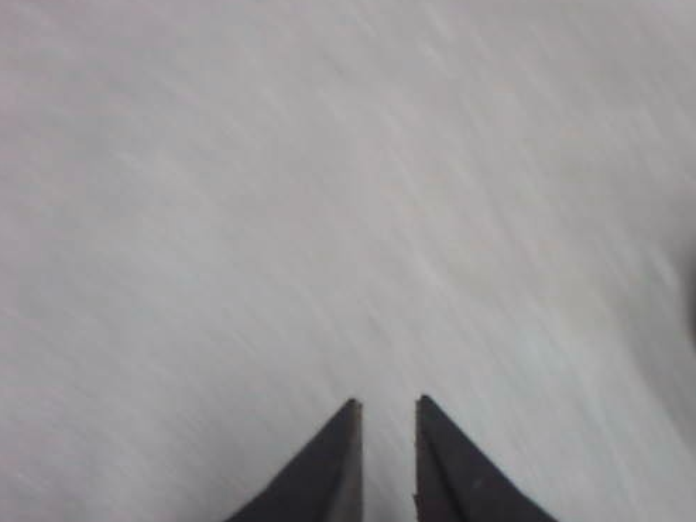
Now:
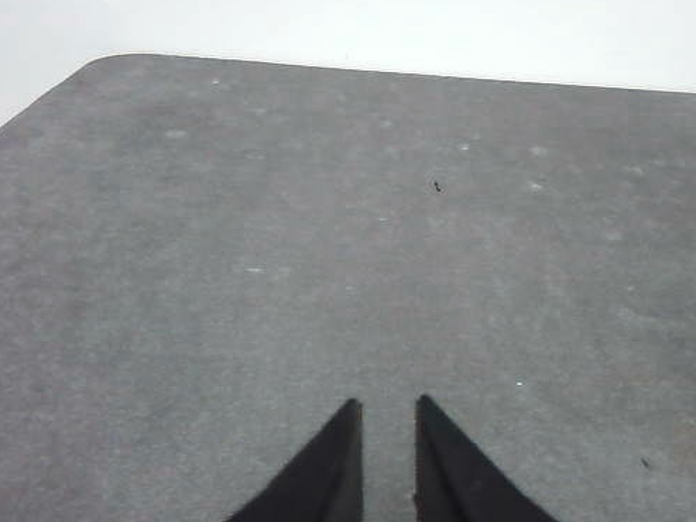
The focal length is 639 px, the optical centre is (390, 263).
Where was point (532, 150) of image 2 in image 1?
[434, 22]
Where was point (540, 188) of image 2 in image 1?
[441, 63]
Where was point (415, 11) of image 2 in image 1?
out of view
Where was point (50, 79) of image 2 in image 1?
out of view
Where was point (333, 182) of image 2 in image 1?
[216, 63]
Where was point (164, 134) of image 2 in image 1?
[13, 14]
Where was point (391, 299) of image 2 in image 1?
[285, 188]
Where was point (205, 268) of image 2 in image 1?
[70, 165]
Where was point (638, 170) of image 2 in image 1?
[542, 40]
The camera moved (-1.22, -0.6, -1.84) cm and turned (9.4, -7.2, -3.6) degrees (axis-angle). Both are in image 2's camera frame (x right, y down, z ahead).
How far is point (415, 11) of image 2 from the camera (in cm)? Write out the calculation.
Match in image 1: out of view, so can't triangulate
Depth ≈ 67.5 cm
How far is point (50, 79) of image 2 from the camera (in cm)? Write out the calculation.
Match in image 1: out of view, so can't triangulate
Depth ≈ 70.7 cm
